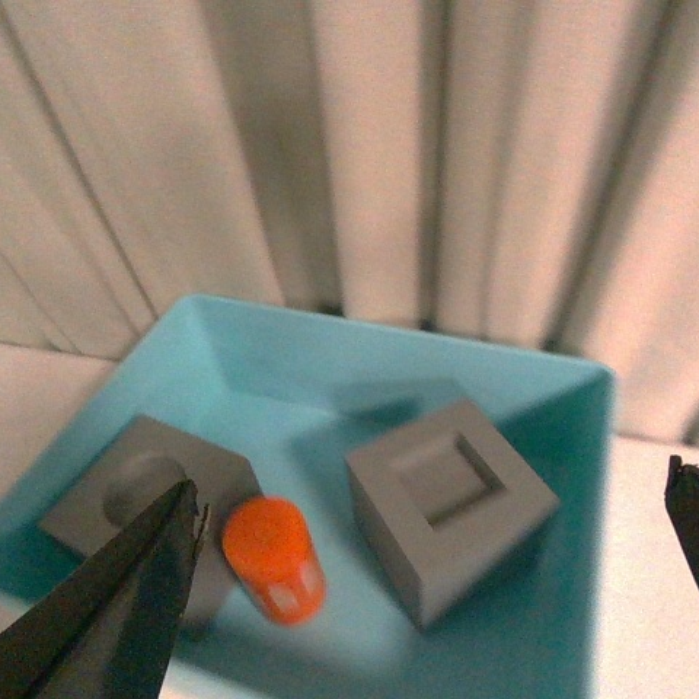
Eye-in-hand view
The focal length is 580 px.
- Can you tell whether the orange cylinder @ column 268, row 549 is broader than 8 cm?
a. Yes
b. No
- b.
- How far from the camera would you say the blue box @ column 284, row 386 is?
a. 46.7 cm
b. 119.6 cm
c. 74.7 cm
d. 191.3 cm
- a.
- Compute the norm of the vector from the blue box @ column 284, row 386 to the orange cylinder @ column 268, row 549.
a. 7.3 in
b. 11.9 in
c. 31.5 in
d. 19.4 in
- a.
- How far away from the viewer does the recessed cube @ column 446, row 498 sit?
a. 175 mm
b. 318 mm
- b.
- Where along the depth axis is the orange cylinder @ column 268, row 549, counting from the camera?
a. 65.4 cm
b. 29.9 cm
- b.
